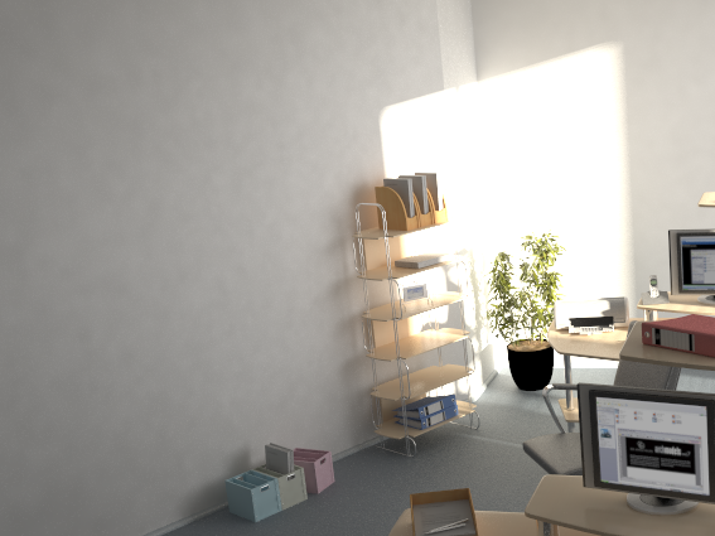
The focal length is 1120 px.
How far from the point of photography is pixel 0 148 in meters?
5.41

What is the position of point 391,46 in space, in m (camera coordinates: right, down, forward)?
(0.21, -1.37, 6.99)

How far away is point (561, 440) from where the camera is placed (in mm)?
5307

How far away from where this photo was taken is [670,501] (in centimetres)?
368

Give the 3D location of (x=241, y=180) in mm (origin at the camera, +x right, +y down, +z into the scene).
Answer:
(-643, -483, 6320)

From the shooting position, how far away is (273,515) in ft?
20.3

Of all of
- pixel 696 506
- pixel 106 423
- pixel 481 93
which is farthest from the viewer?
pixel 481 93

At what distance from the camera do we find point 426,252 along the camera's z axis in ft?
23.3

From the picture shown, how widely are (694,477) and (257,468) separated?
3.35 m

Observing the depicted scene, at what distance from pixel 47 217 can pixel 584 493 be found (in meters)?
3.06

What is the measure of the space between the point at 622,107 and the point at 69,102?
3.86 meters

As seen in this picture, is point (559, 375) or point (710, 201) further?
point (559, 375)

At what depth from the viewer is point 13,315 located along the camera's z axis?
550cm

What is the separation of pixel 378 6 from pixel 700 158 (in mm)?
2466

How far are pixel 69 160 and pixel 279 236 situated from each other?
4.44ft

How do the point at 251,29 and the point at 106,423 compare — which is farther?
the point at 251,29

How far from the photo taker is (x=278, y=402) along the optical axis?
6.61 meters

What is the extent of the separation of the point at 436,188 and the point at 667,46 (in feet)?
6.59

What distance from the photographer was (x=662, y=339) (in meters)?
3.45

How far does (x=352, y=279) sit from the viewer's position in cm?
692

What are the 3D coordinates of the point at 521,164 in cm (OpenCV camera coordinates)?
(119, -75, 806)

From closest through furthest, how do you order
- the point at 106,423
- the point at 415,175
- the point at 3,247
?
the point at 3,247, the point at 106,423, the point at 415,175

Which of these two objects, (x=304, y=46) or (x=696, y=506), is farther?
(x=304, y=46)
